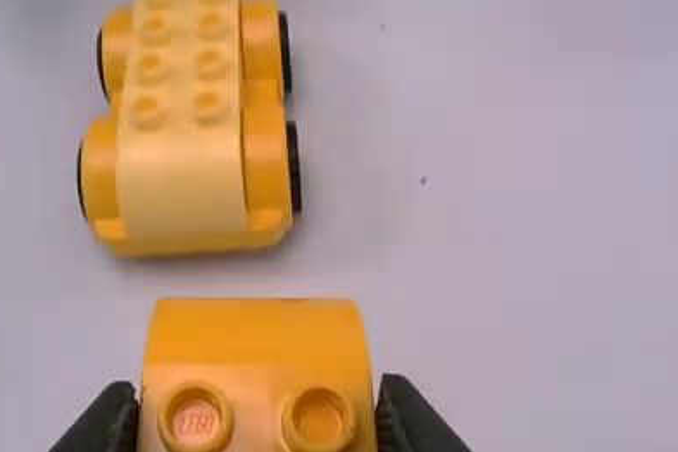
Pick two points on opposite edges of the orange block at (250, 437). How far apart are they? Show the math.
Actual size ≈ 3.0 cm
Endpoints: (138, 437), (375, 437)
Size in the image = 375 − 138 = 237 px
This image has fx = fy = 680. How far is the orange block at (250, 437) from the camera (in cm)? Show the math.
Distance from the camera = focal length × actual size / size in the image = 680 × 3.0 / 237 = 8.6 cm
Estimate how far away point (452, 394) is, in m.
0.162
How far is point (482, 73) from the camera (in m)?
0.225
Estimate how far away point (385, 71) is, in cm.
23.0
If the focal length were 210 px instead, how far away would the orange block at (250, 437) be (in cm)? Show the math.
Distance from the camera = focal length × actual size / size in the image = 210 × 3.0 / 237 = 2.7 cm
